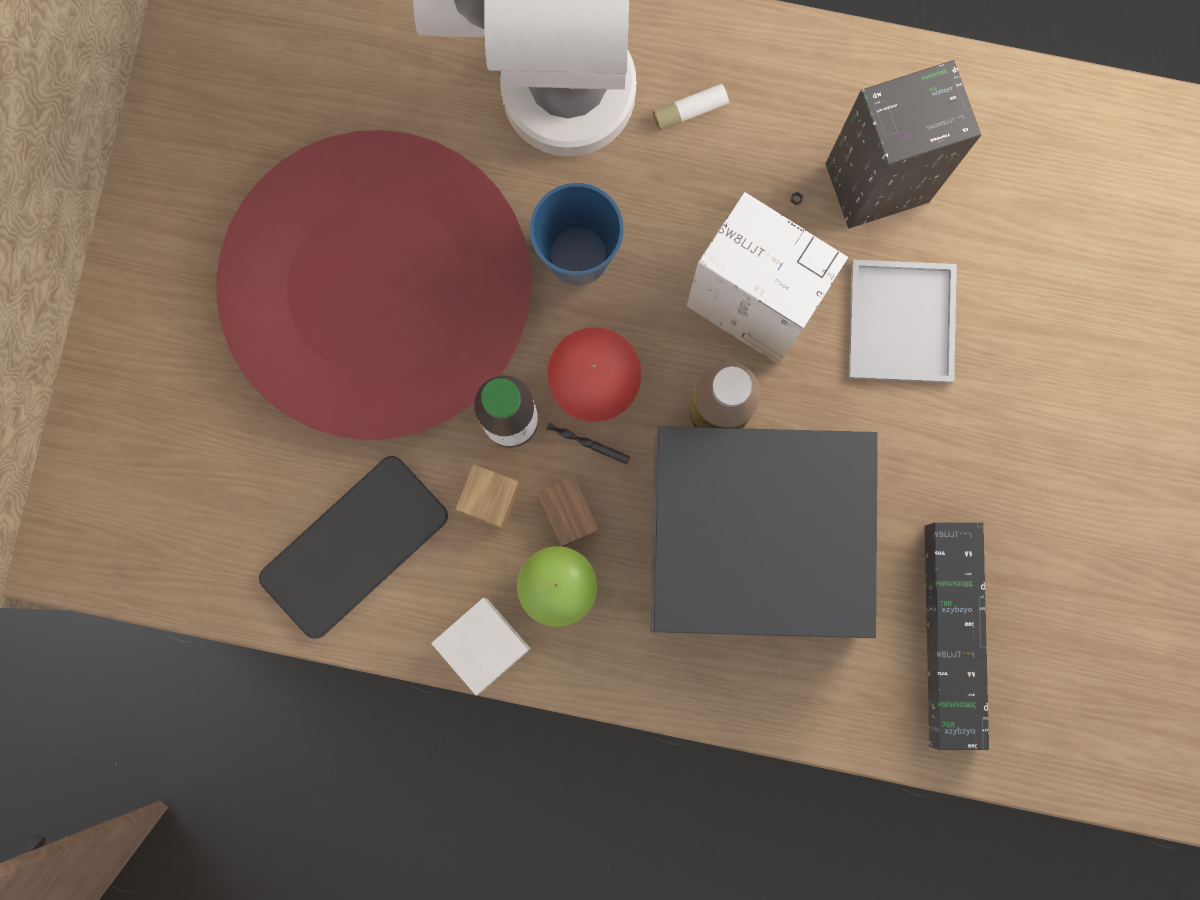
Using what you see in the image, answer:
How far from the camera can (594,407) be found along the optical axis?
1344 millimetres

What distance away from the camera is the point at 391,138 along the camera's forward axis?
1409 mm

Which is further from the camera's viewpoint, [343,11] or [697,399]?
[343,11]

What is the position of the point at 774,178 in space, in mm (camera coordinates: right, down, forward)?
(152, -237, 1427)

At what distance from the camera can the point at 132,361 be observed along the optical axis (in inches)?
55.50

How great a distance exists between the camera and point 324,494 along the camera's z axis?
55.01 inches

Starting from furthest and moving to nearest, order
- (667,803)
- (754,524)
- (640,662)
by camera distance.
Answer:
(667,803) → (640,662) → (754,524)

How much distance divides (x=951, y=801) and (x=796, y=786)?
0.201m

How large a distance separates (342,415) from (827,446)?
0.410 metres

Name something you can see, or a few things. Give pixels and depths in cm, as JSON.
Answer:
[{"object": "phone", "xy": [353, 547], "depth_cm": 138.4}, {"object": "plate", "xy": [373, 284], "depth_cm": 141.3}]

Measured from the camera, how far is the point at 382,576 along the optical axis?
4.532ft

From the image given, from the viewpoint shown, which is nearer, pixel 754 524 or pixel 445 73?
pixel 754 524

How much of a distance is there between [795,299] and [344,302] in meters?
0.407

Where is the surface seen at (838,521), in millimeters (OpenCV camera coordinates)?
(190, 57, 1299)

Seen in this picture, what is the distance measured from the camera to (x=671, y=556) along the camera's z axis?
129.6 cm

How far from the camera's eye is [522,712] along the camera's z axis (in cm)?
212.1

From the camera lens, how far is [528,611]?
1344mm

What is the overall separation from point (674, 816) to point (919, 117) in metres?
1.146
